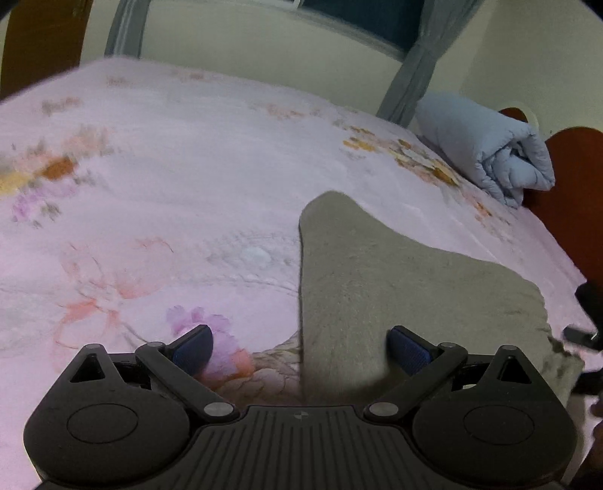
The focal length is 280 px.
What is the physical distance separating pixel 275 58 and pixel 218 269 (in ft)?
5.08

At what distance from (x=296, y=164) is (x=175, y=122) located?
21.4cm

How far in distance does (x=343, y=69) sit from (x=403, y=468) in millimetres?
1770

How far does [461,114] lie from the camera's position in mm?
842

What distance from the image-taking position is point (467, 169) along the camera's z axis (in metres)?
0.84

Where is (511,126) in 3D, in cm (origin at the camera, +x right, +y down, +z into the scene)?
(70.3, -45.9, 67.5)

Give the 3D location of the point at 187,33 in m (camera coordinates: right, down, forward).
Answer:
(-0.625, -1.231, 1.049)

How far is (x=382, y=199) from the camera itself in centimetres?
39.4

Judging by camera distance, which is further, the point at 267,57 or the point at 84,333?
the point at 267,57

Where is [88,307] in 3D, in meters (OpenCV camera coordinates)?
(-0.130, 0.028, 0.133)

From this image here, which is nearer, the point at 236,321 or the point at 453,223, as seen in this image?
the point at 236,321

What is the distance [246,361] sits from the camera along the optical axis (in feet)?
0.48

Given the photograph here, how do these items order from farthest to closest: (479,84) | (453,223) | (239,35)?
(479,84)
(239,35)
(453,223)

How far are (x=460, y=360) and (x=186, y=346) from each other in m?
0.11

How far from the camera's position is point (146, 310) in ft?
0.49

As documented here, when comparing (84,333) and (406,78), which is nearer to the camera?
(84,333)

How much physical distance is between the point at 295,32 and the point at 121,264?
1613 mm

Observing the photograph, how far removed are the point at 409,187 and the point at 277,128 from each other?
0.27 m

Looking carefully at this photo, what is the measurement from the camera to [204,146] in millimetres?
340

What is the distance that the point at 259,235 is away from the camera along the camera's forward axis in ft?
0.78

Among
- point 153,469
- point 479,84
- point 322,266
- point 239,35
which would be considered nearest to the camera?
point 153,469

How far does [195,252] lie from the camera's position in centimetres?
20.0

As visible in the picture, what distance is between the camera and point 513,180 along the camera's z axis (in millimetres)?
823
